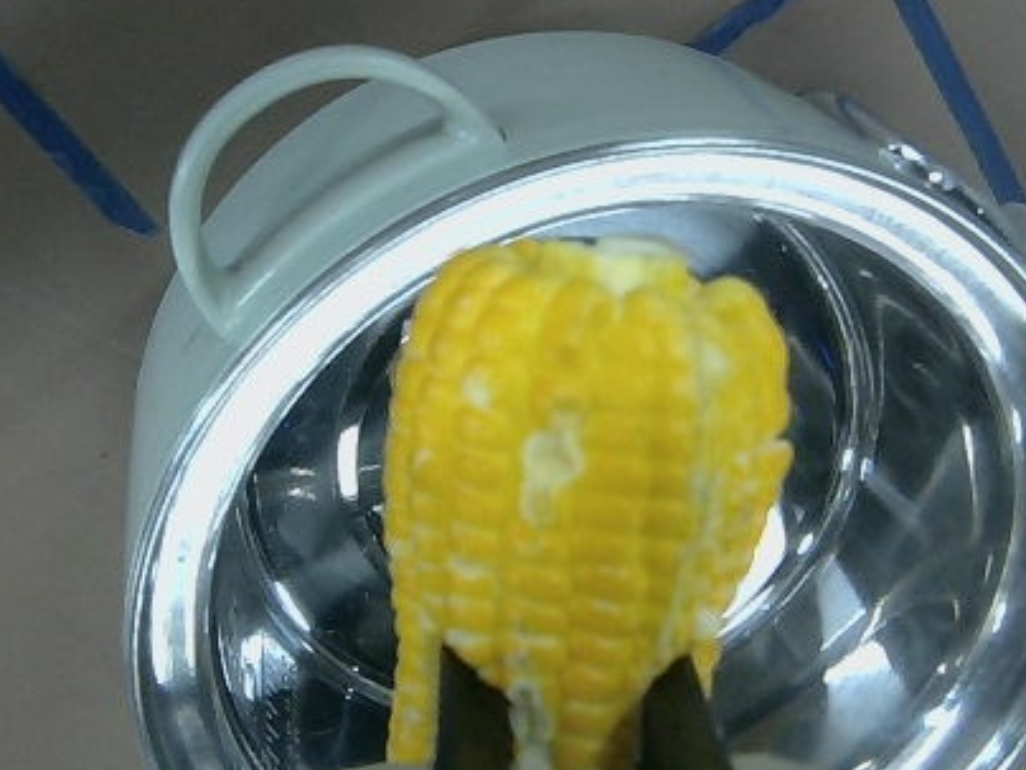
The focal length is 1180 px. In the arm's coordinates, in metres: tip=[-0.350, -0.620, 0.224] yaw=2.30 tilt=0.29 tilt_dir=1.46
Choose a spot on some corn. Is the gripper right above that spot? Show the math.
Corn: at (590, 458)
Where the gripper would land: (560, 714)
Error right in the image ≈ -0.001 m
Error up in the image ≈ 0.047 m
Image right, in the arm's axes = (cos(yaw), sin(yaw)) = (cos(2.30), sin(2.30)) = (-0.666, 0.746)
Image up, in the arm's axes = (-sin(yaw), cos(yaw)) = (-0.746, -0.666)
Move = error right × image right + error up × image up = -0.001 × (-0.666, 0.746) + 0.047 × (-0.746, -0.666) = (-0.034, -0.032) m
New position = tip + move = (-0.350, -0.620) + (-0.034, -0.032) = (-0.384, -0.652) m
Distance to move = √((-0.034)² + (-0.032)²) = 0.047 m
Lined up (within 0.02 m)? 0.047 ≥ 0.02, so no
